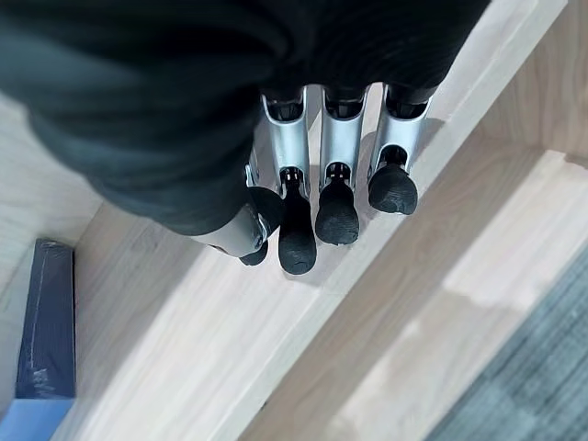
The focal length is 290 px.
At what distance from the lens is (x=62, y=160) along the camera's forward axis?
0.159 ft

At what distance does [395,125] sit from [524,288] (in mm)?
412

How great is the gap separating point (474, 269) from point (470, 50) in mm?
367

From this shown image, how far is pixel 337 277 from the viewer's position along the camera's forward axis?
147 millimetres

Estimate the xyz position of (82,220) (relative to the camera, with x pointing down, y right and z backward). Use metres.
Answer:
(-0.017, -0.266, -0.383)

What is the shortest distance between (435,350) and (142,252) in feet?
1.376

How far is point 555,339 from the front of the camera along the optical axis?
0.393 meters

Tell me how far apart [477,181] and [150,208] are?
1.810ft

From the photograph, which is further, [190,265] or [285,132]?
[190,265]

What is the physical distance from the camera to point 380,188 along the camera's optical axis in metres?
0.112

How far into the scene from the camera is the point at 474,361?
1.281 ft

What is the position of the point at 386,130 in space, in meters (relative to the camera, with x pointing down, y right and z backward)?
(-0.043, 0.043, -0.118)

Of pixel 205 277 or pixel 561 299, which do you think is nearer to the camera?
pixel 205 277

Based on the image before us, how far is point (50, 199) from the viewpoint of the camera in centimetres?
35.0

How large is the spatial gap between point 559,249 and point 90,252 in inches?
24.08

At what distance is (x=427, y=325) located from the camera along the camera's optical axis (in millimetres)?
440

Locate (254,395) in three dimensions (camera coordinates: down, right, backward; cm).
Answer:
(8.9, -1.4, -15.7)

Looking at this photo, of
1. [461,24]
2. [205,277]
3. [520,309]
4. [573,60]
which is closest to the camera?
[461,24]

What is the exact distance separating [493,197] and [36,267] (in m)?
0.634

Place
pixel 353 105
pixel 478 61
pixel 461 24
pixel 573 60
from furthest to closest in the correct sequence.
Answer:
pixel 573 60 → pixel 478 61 → pixel 353 105 → pixel 461 24

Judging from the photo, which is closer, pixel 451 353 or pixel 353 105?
pixel 353 105

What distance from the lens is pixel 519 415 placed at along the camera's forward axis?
38.5 centimetres

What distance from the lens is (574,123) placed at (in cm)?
34.6
